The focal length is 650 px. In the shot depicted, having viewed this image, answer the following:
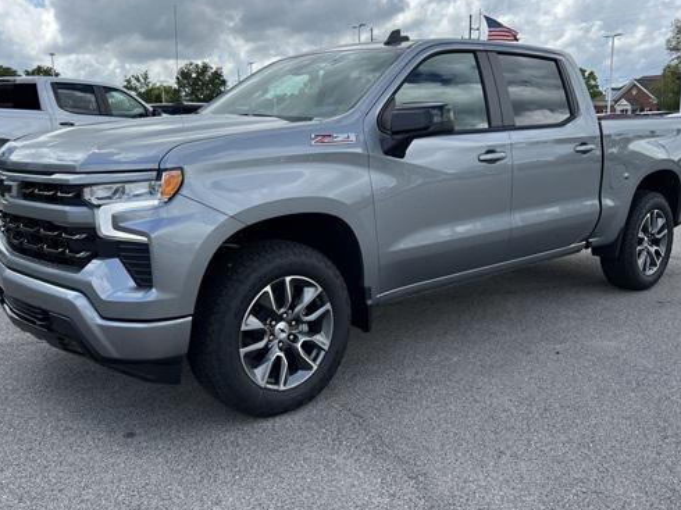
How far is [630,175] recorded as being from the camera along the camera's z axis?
4.94 m

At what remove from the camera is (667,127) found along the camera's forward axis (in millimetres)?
5244

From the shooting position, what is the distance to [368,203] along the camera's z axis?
3.33 metres

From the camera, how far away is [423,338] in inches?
170

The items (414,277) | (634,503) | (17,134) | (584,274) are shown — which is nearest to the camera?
(634,503)

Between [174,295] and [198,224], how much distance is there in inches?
12.3

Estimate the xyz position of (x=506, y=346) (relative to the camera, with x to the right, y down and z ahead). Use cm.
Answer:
(106, 58, 415)

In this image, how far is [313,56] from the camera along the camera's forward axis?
4248 mm

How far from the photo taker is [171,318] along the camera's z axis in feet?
8.98

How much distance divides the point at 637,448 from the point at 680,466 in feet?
0.62

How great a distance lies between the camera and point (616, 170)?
190 inches

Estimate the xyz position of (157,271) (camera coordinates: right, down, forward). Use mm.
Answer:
(-752, 68, 2681)

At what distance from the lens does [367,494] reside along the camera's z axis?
2575 millimetres

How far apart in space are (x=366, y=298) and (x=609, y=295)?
2710mm

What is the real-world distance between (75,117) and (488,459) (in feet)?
29.0

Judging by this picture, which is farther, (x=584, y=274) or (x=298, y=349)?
(x=584, y=274)

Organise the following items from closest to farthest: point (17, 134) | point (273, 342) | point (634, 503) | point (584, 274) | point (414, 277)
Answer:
point (634, 503)
point (273, 342)
point (414, 277)
point (584, 274)
point (17, 134)

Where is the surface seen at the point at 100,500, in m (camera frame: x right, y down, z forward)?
(-0.92, 0.95, 2.54)

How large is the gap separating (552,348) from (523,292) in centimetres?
132

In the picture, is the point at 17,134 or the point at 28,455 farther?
the point at 17,134

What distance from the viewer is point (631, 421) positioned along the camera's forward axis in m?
3.12

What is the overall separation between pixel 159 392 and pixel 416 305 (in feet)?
7.31

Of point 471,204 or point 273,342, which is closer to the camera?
point 273,342
